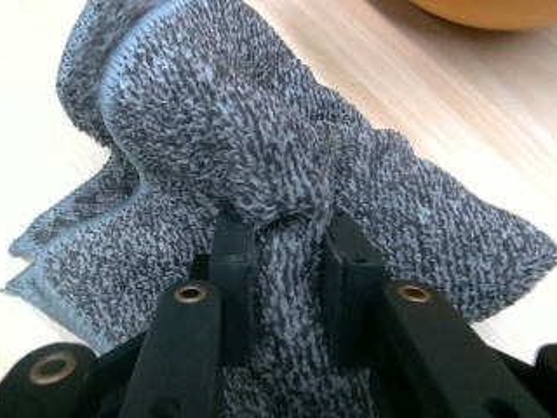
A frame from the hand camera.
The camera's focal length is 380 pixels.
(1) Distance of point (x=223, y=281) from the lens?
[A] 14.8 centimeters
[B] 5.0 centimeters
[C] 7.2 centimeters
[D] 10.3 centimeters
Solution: [C]
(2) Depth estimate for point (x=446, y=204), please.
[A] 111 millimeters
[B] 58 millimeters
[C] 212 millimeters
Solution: [A]
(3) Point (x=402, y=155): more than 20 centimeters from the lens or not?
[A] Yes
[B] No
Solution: [B]
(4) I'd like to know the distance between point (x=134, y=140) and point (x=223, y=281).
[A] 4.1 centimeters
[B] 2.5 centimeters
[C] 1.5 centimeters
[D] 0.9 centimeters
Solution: [A]
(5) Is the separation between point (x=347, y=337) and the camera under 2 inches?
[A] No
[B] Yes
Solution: [A]
